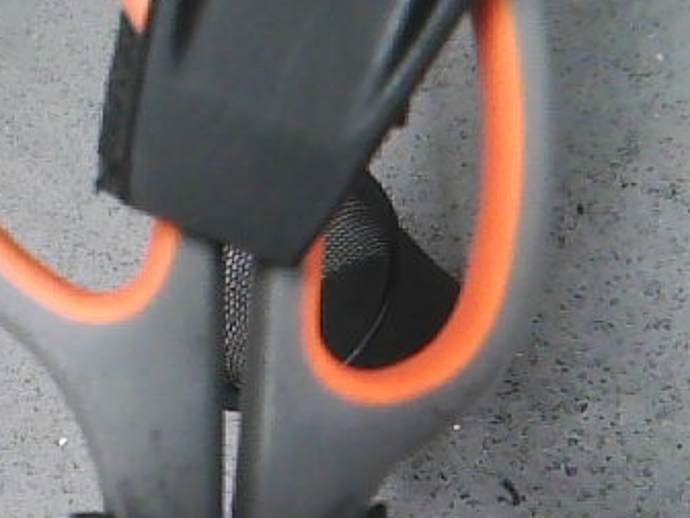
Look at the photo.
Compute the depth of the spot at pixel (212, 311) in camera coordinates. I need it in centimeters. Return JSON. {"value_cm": 9.5}
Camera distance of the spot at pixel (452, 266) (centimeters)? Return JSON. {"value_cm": 39.7}
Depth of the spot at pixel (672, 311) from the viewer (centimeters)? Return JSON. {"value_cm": 35.8}
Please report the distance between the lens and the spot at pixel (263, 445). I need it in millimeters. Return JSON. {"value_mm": 98}
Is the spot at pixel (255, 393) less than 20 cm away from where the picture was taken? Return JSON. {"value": true}
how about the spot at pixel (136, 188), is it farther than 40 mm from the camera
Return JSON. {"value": true}
